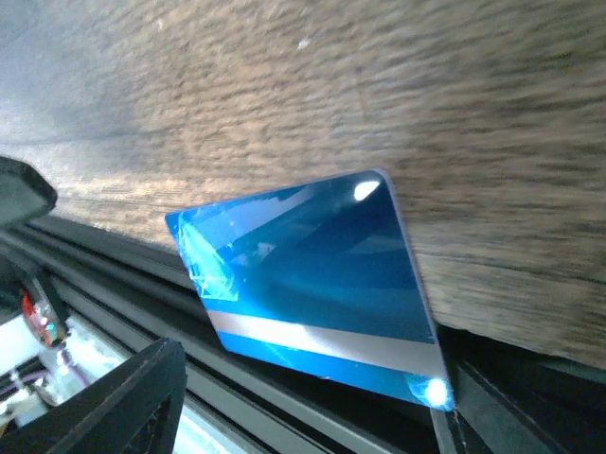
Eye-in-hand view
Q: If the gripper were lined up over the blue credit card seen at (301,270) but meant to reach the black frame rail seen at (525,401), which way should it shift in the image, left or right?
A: right
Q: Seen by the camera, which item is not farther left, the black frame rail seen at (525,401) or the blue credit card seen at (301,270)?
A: the black frame rail
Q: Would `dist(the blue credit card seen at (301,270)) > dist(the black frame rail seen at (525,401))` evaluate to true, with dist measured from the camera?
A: yes
